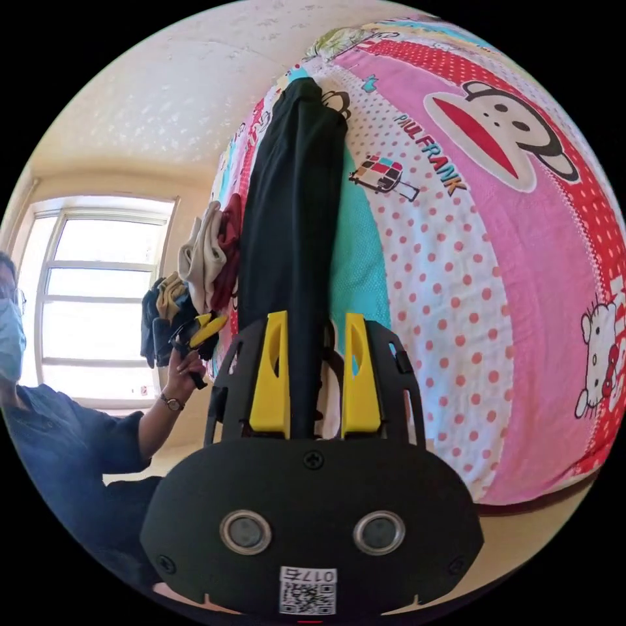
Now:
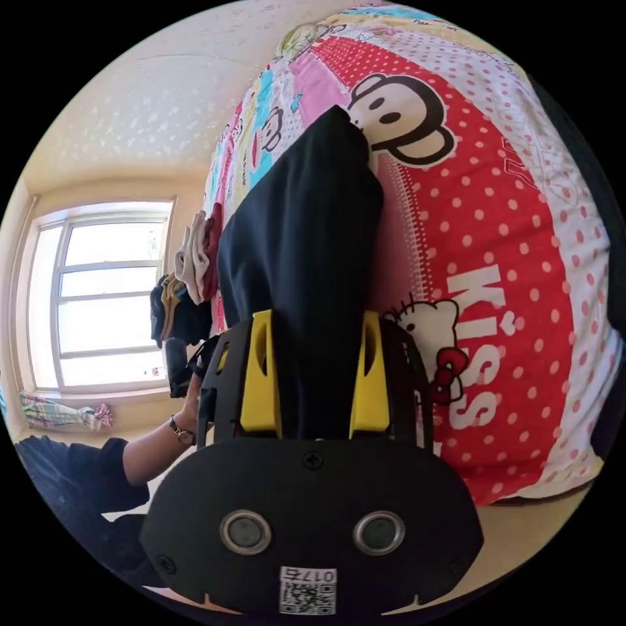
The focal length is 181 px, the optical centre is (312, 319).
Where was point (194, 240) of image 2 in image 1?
[207, 232]
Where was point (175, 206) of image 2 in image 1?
[176, 208]
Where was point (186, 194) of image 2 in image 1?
[188, 196]
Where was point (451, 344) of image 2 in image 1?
moved
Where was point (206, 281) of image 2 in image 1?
[217, 286]
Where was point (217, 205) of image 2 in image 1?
[236, 195]
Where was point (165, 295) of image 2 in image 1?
[162, 301]
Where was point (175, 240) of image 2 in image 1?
[173, 244]
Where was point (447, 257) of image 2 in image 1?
moved
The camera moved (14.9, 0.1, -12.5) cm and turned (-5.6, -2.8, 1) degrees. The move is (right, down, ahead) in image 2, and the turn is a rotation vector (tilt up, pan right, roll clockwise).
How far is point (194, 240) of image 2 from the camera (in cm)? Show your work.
Same point in image 1: (207, 232)
Lens distortion: too large to triangulate
Depth ≈ 56.1 cm
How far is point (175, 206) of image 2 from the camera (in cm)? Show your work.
Same point in image 1: (176, 208)
Lens distortion: too large to triangulate
Depth ≈ 133.1 cm
